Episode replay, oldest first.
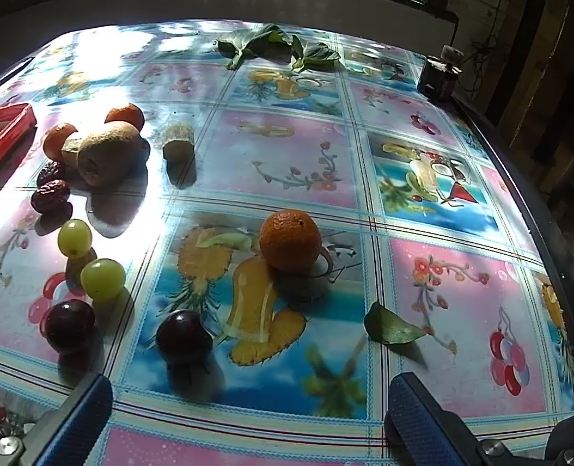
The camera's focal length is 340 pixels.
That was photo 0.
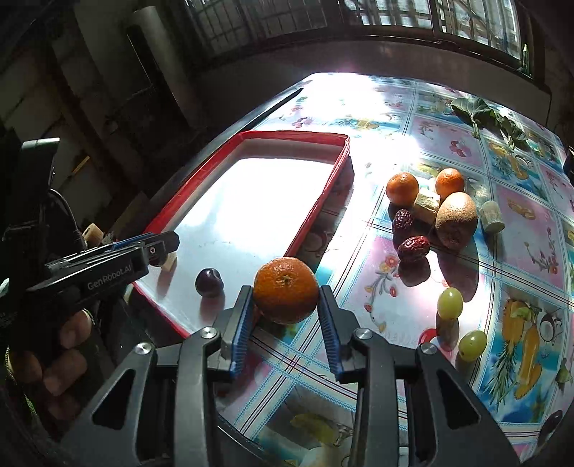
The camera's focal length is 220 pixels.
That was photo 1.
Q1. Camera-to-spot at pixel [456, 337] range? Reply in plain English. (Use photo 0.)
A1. Depth: 0.186 meters.

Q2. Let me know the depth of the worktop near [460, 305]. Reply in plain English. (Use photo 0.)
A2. The depth is 0.204 meters.

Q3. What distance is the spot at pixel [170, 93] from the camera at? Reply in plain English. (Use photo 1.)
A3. I'd estimate 1.340 meters.

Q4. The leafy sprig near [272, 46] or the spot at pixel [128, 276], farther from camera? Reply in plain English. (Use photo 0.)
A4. The leafy sprig near [272, 46] is the more distant one.

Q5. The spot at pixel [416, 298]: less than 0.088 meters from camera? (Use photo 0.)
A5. No.

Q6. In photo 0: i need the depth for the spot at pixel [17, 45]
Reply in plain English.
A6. It's 1.040 meters away.

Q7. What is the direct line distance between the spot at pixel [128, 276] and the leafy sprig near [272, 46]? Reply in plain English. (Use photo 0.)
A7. Just about 0.452 meters.

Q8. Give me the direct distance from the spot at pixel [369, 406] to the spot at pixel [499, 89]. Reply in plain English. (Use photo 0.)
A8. Around 1.582 meters.

